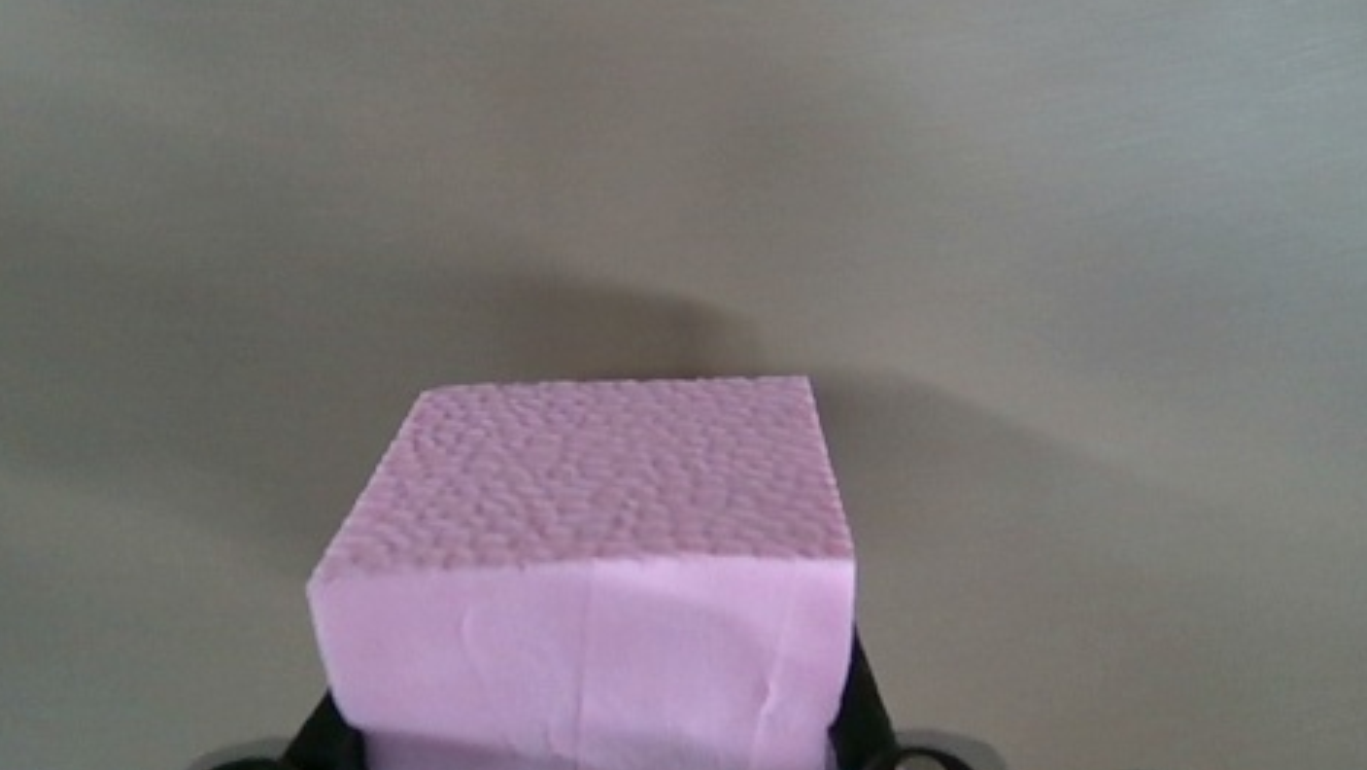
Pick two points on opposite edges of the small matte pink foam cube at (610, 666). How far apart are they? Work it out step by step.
Actual span ≈ 5.7 cm
Edges: (327, 666), (846, 666)
Span in pixels = 846 - 327 = 519 px
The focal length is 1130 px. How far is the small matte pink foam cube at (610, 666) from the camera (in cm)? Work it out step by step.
Depth = focal length * actual span / span in pixels = 1130 * 5.7 / 519 = 12.4 cm
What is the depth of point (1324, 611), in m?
0.211
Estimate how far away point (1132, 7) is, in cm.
19.0
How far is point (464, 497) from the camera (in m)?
0.137
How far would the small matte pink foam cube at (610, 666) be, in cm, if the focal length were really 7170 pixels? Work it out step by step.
Depth = focal length * actual span / span in pixels = 7170 * 5.7 / 519 = 78.7 cm
